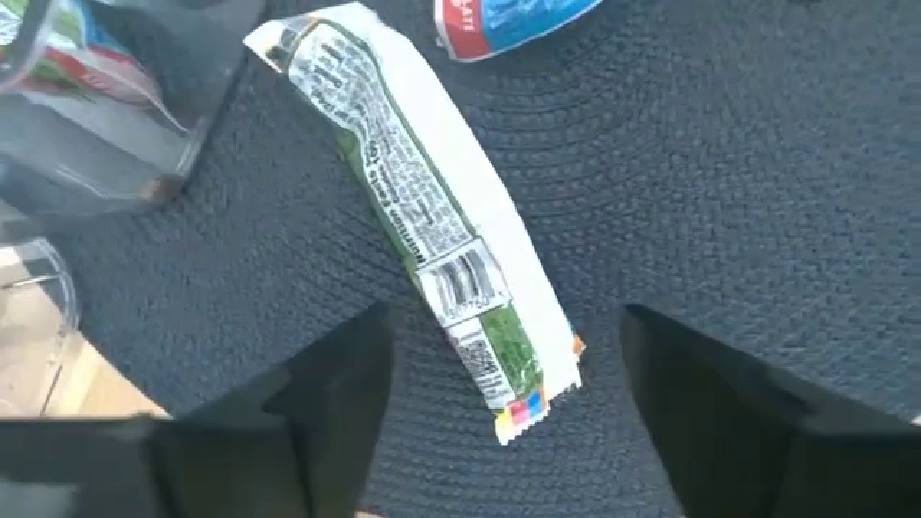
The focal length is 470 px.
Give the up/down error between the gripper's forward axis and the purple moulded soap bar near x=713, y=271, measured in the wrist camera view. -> This photo doesn't show any purple moulded soap bar.
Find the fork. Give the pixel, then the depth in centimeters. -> This photo doesn't show any fork.
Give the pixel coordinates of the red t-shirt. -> I can't find the red t-shirt in this picture.
